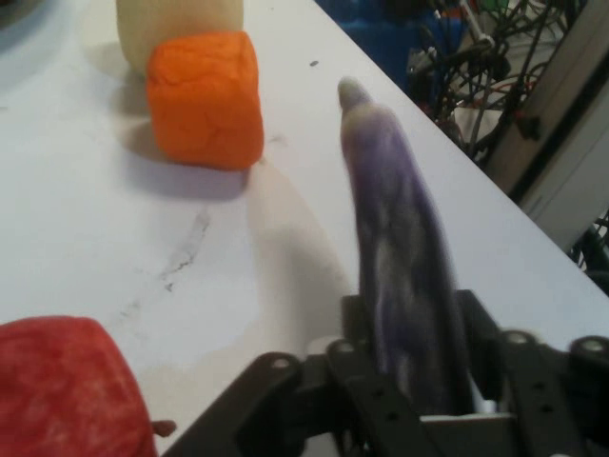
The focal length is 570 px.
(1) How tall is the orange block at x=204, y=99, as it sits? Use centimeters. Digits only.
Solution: 5.9
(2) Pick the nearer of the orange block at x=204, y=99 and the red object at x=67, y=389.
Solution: red object
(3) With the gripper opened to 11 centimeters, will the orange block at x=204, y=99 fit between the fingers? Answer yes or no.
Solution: Yes.
